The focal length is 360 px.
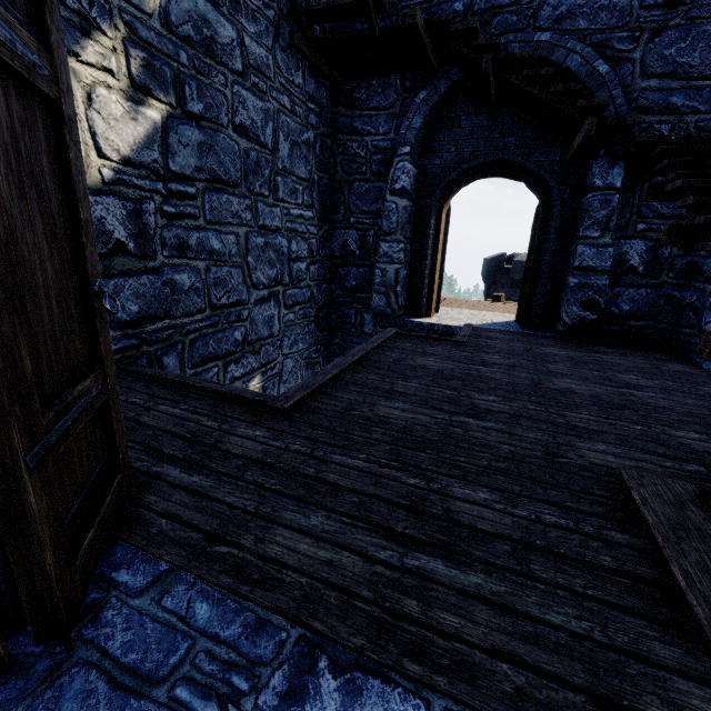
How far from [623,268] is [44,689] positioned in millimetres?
7137

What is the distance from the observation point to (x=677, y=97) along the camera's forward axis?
4.81 m

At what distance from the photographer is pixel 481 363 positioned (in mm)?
4344

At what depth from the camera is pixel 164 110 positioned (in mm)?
3566

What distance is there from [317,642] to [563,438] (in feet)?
7.33

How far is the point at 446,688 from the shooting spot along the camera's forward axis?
1092 millimetres

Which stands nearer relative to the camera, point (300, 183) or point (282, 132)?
point (282, 132)

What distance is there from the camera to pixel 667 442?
2670 millimetres

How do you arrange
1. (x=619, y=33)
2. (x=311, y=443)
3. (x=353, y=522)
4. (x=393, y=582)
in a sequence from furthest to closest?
(x=619, y=33)
(x=311, y=443)
(x=353, y=522)
(x=393, y=582)

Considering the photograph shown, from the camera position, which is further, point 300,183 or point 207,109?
point 300,183

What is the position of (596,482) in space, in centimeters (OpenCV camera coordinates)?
(145, 76, 214)

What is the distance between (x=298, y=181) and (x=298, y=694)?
247 inches

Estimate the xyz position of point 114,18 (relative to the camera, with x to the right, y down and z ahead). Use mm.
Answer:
(-2047, -2869, 3025)

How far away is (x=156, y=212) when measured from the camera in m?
3.65

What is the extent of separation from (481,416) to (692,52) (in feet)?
19.2

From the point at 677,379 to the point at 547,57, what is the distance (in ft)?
15.8

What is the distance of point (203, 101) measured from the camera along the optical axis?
397 centimetres

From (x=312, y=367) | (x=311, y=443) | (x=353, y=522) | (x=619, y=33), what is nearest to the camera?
(x=353, y=522)

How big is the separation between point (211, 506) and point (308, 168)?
5.90m

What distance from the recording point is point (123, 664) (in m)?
1.12

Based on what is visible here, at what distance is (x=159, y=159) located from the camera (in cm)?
359

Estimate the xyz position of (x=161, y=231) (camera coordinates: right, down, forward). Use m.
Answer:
(-2.04, -1.30, 3.74)
